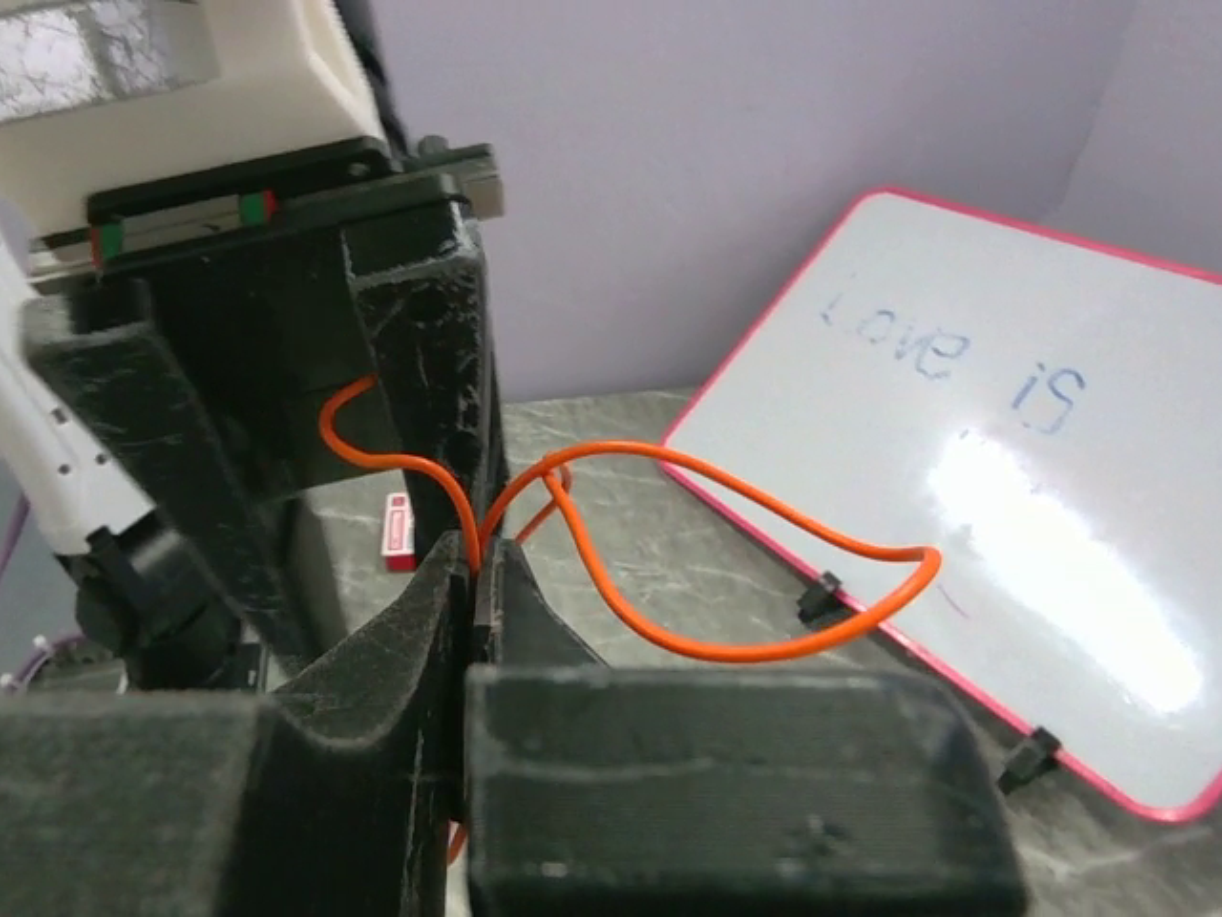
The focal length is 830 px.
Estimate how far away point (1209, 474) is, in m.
0.47
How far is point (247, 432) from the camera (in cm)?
15.7
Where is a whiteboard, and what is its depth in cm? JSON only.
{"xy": [1014, 396], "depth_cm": 54.9}
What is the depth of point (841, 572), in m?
0.57
